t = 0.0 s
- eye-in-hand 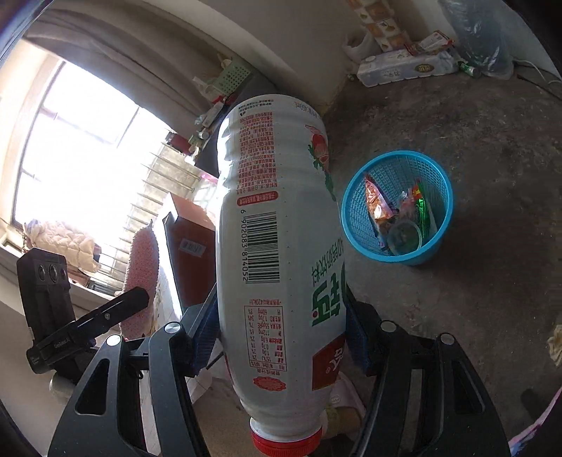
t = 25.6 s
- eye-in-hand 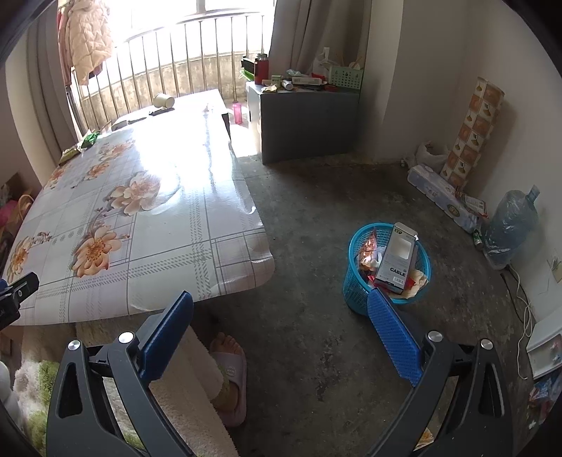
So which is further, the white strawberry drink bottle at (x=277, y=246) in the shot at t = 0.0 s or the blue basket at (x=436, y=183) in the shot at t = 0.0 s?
blue basket
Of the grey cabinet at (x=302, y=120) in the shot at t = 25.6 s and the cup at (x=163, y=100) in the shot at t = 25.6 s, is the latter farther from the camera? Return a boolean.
False
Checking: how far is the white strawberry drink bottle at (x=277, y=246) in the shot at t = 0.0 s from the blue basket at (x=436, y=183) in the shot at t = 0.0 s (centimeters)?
45.7
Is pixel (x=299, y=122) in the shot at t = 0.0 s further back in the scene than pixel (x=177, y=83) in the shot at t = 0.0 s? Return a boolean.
False
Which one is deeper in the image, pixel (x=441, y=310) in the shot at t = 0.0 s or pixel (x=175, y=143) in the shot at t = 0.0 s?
pixel (x=175, y=143) in the shot at t = 0.0 s
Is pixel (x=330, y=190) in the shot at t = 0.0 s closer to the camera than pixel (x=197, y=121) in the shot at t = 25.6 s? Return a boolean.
True
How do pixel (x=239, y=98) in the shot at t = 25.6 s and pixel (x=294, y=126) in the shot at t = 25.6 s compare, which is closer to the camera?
pixel (x=294, y=126) in the shot at t = 25.6 s
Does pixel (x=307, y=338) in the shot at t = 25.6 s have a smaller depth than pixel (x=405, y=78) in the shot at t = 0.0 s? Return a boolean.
True
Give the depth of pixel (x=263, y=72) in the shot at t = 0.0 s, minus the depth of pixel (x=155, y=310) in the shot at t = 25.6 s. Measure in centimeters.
79.5
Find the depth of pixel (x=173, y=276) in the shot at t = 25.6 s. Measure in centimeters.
18.7
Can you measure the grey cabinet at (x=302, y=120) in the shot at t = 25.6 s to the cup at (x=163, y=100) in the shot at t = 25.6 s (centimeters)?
66.9
